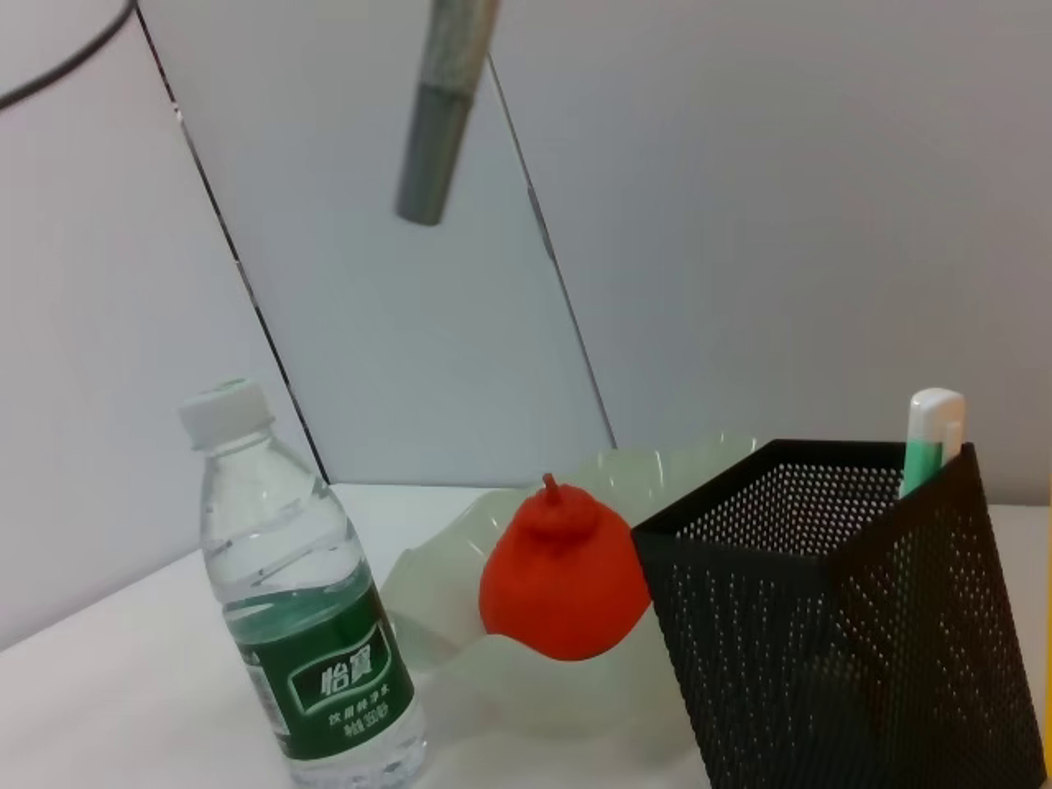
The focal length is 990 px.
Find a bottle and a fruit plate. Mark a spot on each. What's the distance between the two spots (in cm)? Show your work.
Bottle: at (290, 576), depth ≈ 38.7 cm
Fruit plate: at (615, 689), depth ≈ 38.1 cm
Gap in the image plane ≈ 13.2 cm
Depth gap = 38.7 - 38.1 = 0.6 cm
Total distance = √(gap in the image plane² + depth gap²) = √(13.2² + 0.6²) = 13.2 cm
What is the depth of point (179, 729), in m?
0.54
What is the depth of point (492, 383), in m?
0.73
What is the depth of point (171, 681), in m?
0.60
